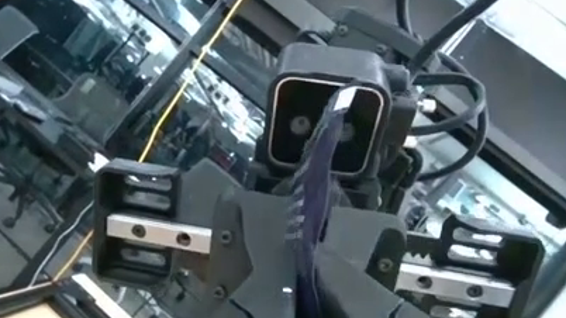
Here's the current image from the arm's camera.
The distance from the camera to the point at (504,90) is 3.27 m.
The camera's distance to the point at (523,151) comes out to 3.23 m.
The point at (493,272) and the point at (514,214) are 3.63 m apart.
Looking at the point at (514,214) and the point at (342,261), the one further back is the point at (514,214).
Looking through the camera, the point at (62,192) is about 3.01 m away.
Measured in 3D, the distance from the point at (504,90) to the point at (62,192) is 3.11 m.
